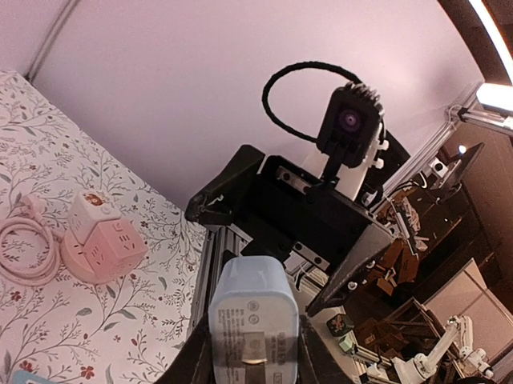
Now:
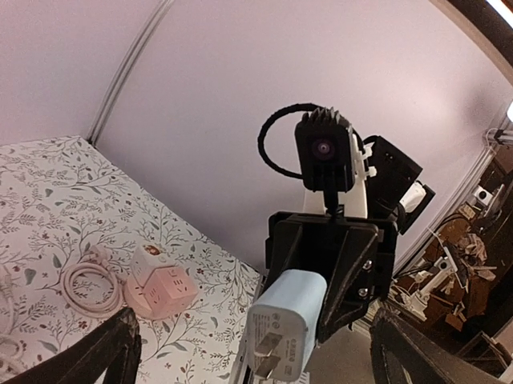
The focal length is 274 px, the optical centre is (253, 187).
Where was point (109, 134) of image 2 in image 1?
[49, 70]
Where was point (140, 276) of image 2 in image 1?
[80, 231]
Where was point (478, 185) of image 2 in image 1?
[435, 156]
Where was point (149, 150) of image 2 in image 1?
[92, 88]
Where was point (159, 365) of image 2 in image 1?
[107, 338]
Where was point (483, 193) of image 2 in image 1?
[440, 165]
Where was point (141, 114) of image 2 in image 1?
[87, 47]
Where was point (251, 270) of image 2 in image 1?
[197, 223]
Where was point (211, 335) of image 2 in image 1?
[160, 298]
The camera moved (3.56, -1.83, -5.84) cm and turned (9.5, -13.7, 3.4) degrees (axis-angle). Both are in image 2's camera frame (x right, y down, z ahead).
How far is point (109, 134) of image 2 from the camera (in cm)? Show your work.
Same point in image 1: (49, 70)
Lens distortion: too large to triangulate
Estimated depth ≈ 79.8 cm
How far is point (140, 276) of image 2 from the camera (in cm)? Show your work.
Same point in image 1: (80, 231)
Lens distortion: too large to triangulate
Estimated depth ≈ 41.3 cm
